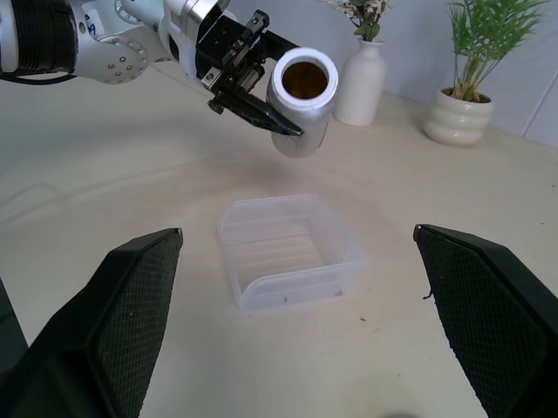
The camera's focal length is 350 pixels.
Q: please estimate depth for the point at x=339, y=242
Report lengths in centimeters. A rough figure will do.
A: As far as I can tell, the point at x=339, y=242 is 34 cm from the camera.
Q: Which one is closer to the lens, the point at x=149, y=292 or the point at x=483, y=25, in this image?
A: Of the point at x=149, y=292 and the point at x=483, y=25, the shallower in depth is the point at x=149, y=292.
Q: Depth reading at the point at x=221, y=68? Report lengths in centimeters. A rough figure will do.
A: Measured from the camera, the point at x=221, y=68 is 28 cm away.
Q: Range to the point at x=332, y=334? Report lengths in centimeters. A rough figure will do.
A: From the lens, the point at x=332, y=334 is about 26 cm away.
